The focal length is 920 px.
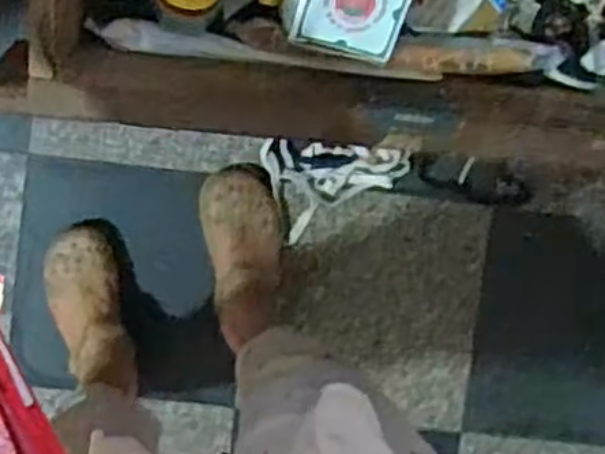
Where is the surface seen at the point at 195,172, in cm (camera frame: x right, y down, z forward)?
(-14.1, -7.3, 120.2)

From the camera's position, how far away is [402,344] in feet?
4.122

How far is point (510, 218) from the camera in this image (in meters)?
1.244

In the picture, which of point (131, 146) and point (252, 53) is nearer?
point (252, 53)

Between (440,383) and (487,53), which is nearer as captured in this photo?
(487,53)

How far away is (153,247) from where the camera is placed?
1240 mm

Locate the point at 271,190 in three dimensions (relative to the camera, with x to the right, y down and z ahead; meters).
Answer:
(-0.041, -0.050, 1.194)

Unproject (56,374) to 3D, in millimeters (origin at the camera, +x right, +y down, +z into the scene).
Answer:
(-325, 191, 1221)

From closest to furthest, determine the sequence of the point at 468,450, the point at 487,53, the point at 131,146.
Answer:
1. the point at 487,53
2. the point at 131,146
3. the point at 468,450

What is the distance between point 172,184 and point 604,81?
764 millimetres

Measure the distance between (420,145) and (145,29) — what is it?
0.568 ft

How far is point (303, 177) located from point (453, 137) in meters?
0.711

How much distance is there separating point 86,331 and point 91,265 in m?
0.083

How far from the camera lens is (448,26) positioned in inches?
22.09

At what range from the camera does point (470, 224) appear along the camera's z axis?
4.035ft

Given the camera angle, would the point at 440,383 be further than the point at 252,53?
Yes

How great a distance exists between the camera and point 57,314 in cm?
114.1

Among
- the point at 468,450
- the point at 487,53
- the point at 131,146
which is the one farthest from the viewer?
the point at 468,450

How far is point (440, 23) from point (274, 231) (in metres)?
0.644

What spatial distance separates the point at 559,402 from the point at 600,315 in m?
0.134

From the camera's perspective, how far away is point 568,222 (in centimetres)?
127.6

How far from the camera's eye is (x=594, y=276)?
1.314 meters

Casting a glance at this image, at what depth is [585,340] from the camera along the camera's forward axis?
133.8 cm
